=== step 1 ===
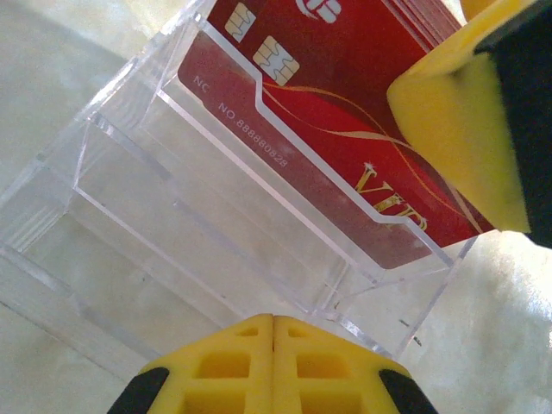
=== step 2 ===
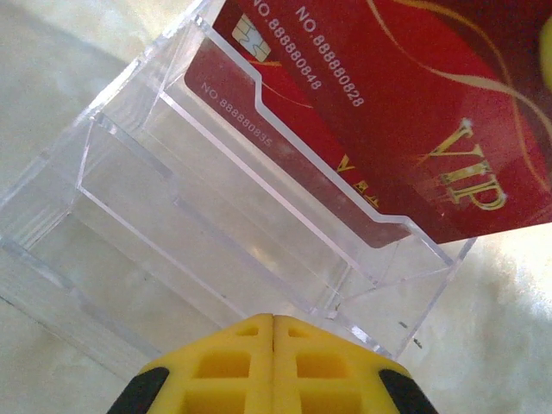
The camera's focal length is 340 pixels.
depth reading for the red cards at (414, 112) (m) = 0.08
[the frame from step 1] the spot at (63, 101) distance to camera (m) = 0.12
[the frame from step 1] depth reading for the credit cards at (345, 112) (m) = 0.09
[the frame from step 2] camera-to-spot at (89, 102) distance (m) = 0.12
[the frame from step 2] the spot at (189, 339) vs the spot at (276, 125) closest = spot at (276, 125)
